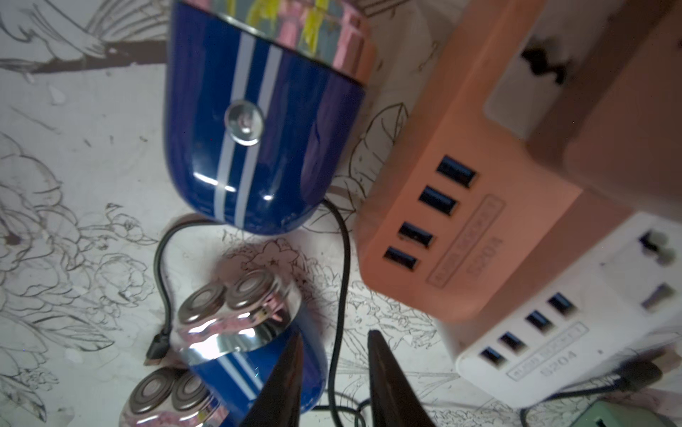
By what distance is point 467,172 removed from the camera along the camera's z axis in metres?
0.07

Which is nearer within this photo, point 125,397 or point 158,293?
point 158,293

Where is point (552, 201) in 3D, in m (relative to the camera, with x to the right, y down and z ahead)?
(0.067, -0.002, 0.074)

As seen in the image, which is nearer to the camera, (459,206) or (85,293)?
(459,206)

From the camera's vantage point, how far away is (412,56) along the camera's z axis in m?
0.09

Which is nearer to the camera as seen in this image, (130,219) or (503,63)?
(503,63)

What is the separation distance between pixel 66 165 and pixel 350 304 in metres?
0.14

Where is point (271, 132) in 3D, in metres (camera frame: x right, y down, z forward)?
(-0.018, -0.020, 0.067)

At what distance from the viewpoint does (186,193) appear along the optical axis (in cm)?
7.6

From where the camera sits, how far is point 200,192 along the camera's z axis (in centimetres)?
7.4

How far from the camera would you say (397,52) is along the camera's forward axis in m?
0.09

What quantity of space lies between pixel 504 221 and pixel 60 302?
0.22 metres

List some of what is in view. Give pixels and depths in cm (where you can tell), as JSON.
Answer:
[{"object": "black cable", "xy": [346, 266]}, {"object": "white power strip", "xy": [572, 333], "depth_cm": 9.2}, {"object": "salmon power strip", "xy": [480, 177], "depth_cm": 7.2}]

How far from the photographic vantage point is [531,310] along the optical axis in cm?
8.9

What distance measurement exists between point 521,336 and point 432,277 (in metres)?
0.05

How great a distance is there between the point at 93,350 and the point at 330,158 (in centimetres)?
18.5

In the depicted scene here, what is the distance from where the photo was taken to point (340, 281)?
0.402 ft

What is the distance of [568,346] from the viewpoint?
9.5 cm
